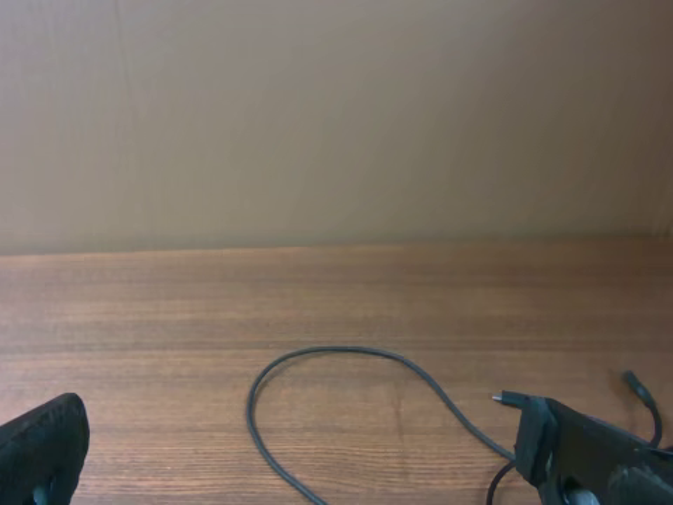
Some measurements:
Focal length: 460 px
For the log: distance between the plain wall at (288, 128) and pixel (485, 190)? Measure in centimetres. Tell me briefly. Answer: Best guess: 28.4 cm.
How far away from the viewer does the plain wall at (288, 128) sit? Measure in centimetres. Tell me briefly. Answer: Somewhere near 58.4 cm.
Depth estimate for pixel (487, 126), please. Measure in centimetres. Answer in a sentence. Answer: I'd estimate 60.3 cm.
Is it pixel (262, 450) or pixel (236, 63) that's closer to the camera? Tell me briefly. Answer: Pixel (262, 450), by the look of it.
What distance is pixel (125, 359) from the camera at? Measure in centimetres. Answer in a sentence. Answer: It's about 41.0 cm away.
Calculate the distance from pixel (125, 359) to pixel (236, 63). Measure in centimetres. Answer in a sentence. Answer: My estimate is 36.3 cm.
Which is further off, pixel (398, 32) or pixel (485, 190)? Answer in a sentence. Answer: Pixel (485, 190) lies farther out.
